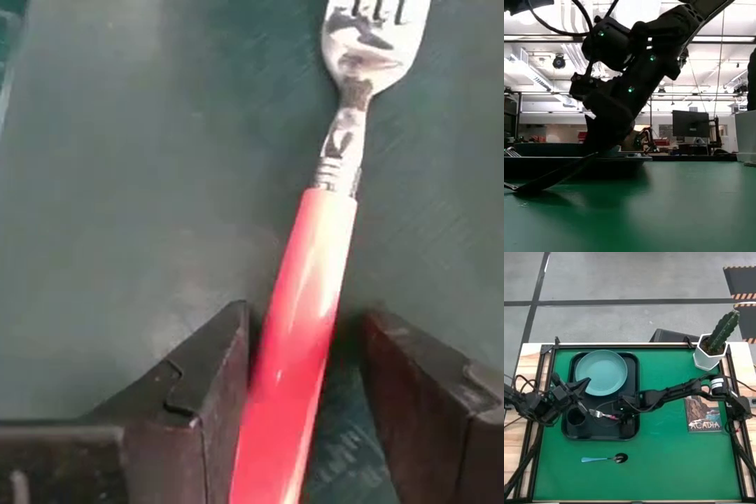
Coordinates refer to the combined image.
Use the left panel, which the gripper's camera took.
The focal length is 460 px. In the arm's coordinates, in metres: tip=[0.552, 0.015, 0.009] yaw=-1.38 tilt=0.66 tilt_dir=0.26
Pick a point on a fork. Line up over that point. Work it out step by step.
Fork: pixel (318, 266)
Going straight down, the gripper lands at: (314, 328)
Gap right in the image ≈ 0.000 m
Gap up in the image ≈ 0.011 m
Image right, in the arm's axes = (cos(yaw), sin(yaw)) = (cos(-1.38), sin(-1.38)) = (0.190, -0.982)
Image up, in the arm's axes = (-sin(yaw), cos(yaw)) = (0.982, 0.190)
Move = gap right × image right + gap up × image up = 0.000 × (0.190, -0.982) + 0.011 × (0.982, 0.190) = (0.011, 0.002) m
Target = tip + move = (0.552, 0.015) + (0.011, 0.002) = (0.563, 0.017) m
Length of the move = √(0.011² + 0.002²) = 0.011 m
Lined up already (within 0.02 m)? 0.011 < 0.02, so yes
